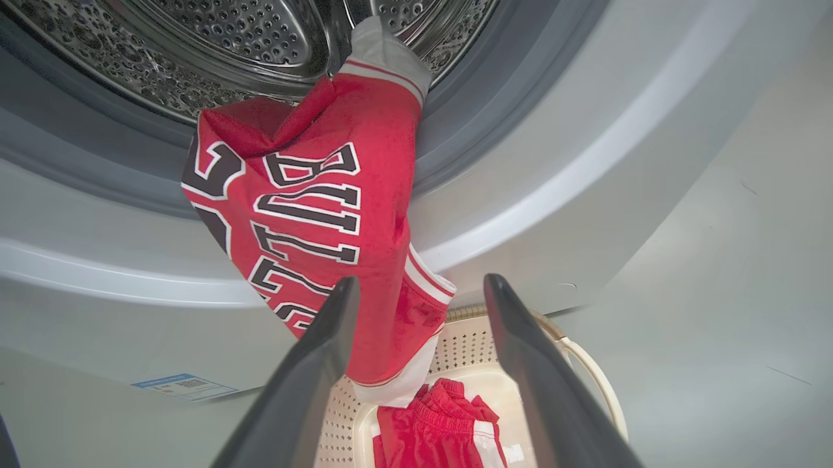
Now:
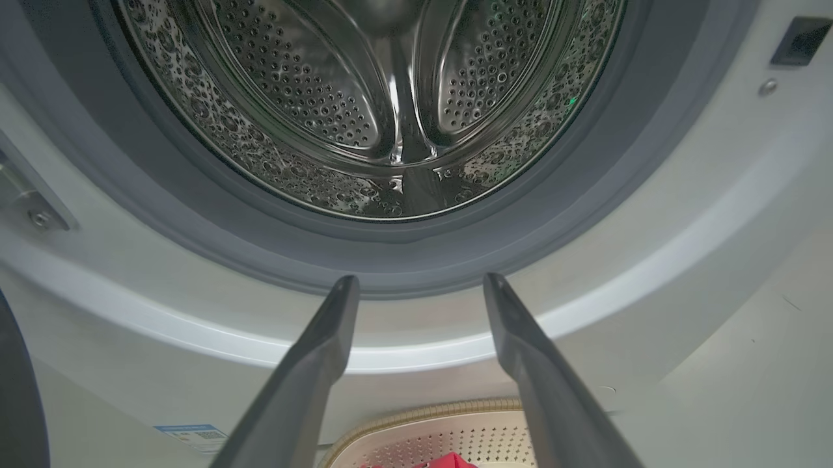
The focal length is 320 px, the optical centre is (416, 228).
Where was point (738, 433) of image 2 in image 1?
[686, 312]
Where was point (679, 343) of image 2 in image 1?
[628, 234]
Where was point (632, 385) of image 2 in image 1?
[588, 279]
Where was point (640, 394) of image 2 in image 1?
[595, 287]
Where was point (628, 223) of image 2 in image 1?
[570, 113]
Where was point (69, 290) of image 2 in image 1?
out of view
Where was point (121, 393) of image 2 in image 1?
[85, 358]
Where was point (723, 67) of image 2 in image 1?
out of view
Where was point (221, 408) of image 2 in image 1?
[194, 356]
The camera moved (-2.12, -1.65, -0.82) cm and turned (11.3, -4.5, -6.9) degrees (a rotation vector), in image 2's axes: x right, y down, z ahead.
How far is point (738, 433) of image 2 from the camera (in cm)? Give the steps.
Match in image 1: (686, 312)
Lens distortion: too large to triangulate
Estimated depth ≈ 40.3 cm
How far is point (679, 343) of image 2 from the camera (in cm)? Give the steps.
Match in image 1: (628, 234)
Lens distortion: too large to triangulate
Estimated depth ≈ 29.2 cm
